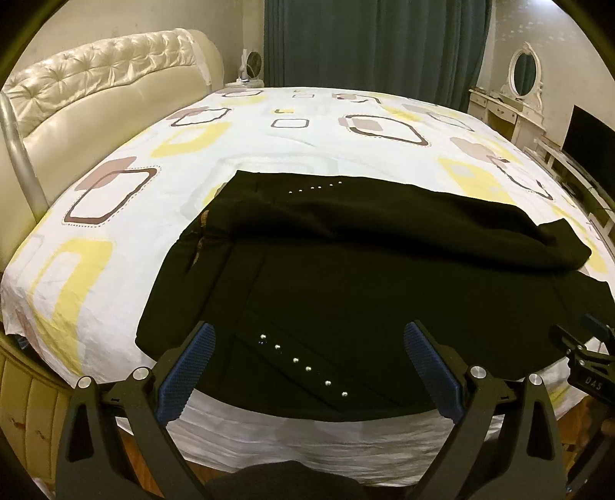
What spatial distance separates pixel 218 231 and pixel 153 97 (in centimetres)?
105.8

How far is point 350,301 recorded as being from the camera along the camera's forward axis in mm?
219

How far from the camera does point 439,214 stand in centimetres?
28.8

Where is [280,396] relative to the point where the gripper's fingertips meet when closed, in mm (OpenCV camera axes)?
(-23, 73, 28)

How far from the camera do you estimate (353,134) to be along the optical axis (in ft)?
1.836

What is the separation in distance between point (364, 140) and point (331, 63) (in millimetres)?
2513

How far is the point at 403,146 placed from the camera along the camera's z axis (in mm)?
522

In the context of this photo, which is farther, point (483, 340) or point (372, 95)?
point (372, 95)

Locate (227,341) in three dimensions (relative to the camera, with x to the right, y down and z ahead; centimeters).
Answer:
(-7.2, 7.4, 18.8)

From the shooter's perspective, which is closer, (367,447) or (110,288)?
(367,447)

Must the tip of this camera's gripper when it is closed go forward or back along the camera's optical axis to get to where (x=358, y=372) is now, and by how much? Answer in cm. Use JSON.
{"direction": "forward", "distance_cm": 4.2}

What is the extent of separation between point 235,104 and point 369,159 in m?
0.843

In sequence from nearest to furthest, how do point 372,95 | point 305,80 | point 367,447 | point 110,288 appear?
point 367,447 → point 110,288 → point 372,95 → point 305,80

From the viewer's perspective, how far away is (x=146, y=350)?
0.552 ft

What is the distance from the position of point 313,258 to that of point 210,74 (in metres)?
1.639

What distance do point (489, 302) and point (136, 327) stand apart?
1.303 feet

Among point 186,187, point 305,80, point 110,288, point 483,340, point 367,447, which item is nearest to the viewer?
point 367,447

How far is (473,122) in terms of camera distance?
102.0cm

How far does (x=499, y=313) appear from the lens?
0.204 metres

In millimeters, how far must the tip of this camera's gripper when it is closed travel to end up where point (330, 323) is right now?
80

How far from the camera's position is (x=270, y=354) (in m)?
0.182

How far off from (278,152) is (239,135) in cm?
19.4

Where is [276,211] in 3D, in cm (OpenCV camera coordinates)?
(-3.9, -5.3, 26.8)

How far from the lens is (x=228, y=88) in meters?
1.302

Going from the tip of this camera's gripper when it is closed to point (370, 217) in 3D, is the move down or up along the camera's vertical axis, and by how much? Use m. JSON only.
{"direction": "up", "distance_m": 0.082}

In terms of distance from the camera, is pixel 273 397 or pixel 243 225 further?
pixel 243 225

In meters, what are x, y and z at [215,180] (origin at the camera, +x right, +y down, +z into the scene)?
(-0.174, -0.141, 0.393)
